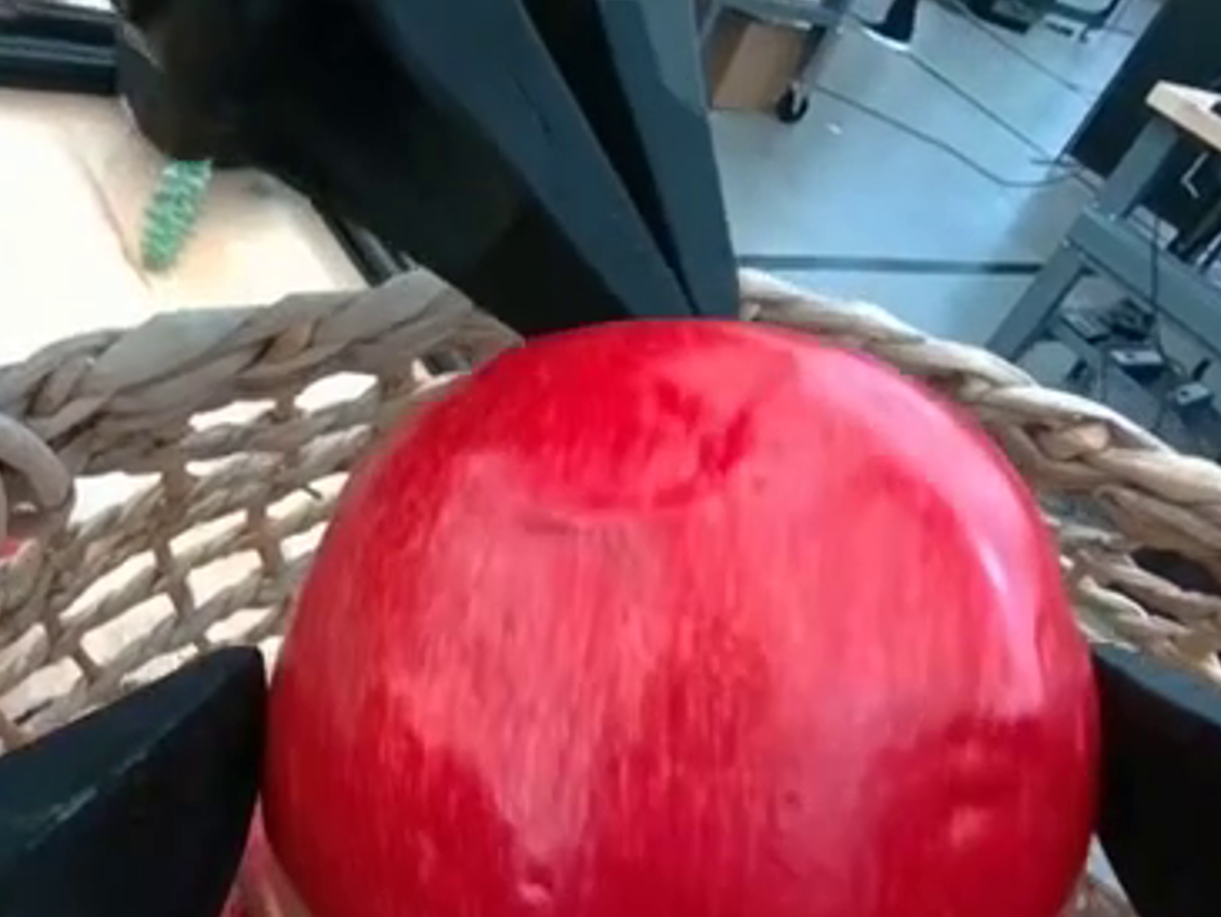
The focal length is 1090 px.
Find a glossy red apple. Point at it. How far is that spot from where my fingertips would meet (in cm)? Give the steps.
Where the fingertips would meet: pixel (661, 686), depth ≈ 10.9 cm
Glossy red apple: pixel (680, 781), depth ≈ 8.1 cm
Ahead = object depth - fingertip depth = 8.1 - 10.9 = -2.8 cm
Right of the fingertips ≈ -0.1 cm
Down from the fingertips ≈ 0.2 cm
Straight-line distance = sqrt(ahead^2 + right^2 + down^2) = sqrt((-2.8)^2 + (-0.1)^2 + 0.2^2) = 2.8 cm
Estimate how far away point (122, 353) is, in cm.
15.5
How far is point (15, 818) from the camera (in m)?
0.069
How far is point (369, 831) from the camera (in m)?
0.086
